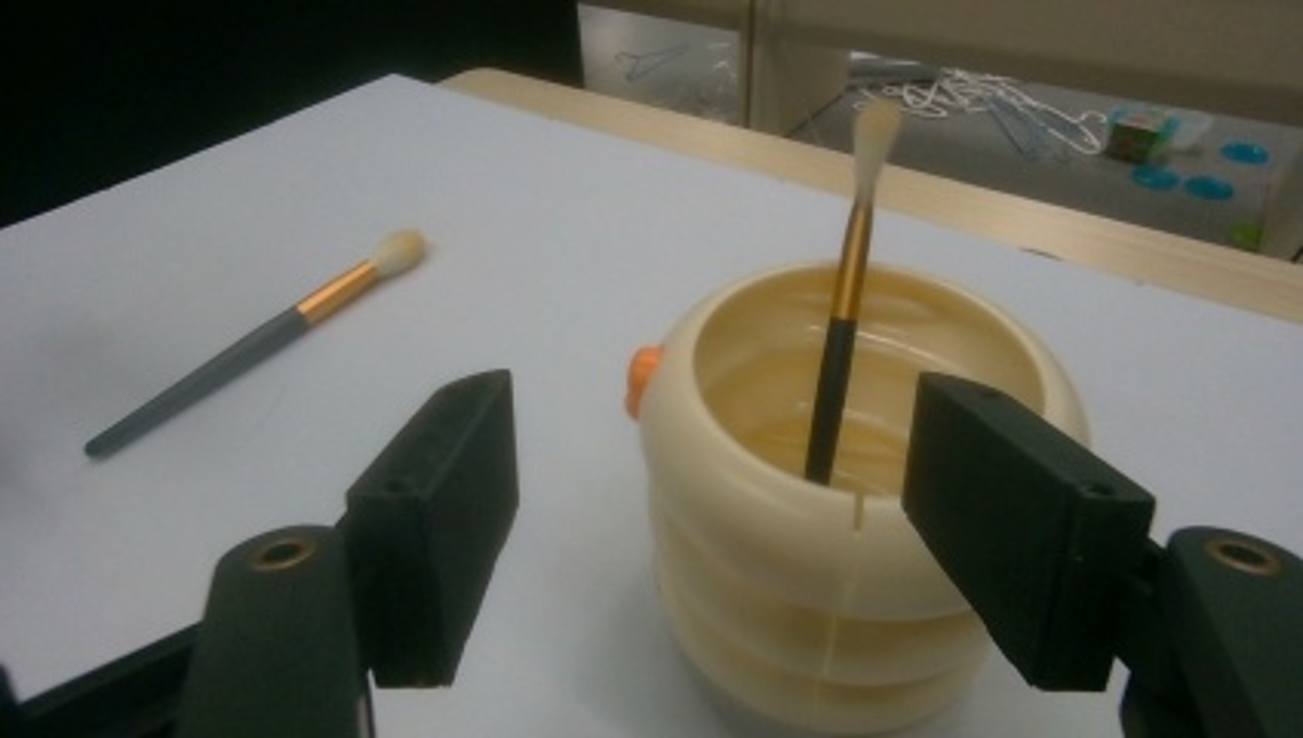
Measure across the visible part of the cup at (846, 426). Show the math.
True size ≈ 12.6 cm
Edges: (726, 692), (916, 275)
Apparent size = √((916 - 726)² + (692 - 275)²) = 458 px
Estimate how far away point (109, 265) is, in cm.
38.9
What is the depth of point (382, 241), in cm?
36.5
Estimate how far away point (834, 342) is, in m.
0.17
